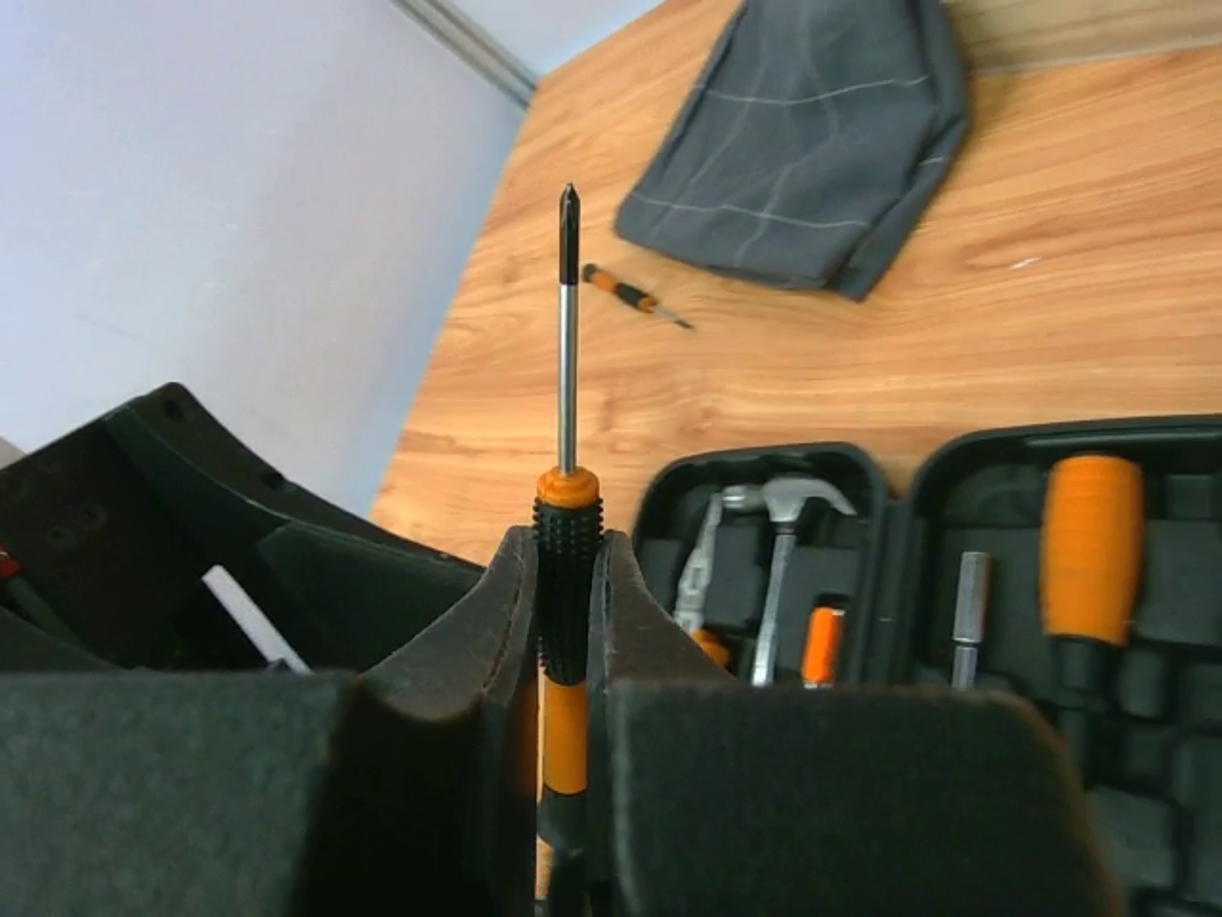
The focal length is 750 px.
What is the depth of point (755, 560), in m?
0.338
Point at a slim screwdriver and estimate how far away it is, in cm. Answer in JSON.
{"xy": [566, 497], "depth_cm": 12.8}
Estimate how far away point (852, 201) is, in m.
0.386
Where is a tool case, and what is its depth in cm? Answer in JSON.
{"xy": [884, 562], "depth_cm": 28.8}
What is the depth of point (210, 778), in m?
0.031
